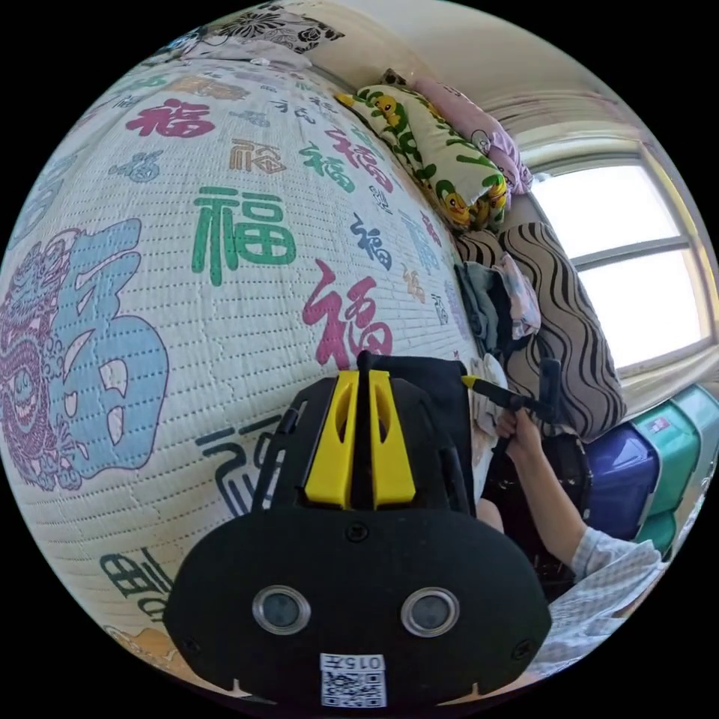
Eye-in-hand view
how much further back is pixel 283,240 compared to pixel 249,368
Use a full sentence.

The front-to-back separation from pixel 249,368 back to pixel 283,240 is 3 centimeters.

How far is pixel 523,293 from where the picture was taken? Use a full sentence.

Pixel 523,293 is at a depth of 55 centimeters.

What's the z-distance of pixel 463,280 from the camera? Use a full sentence.

The depth at pixel 463,280 is 62 centimeters.

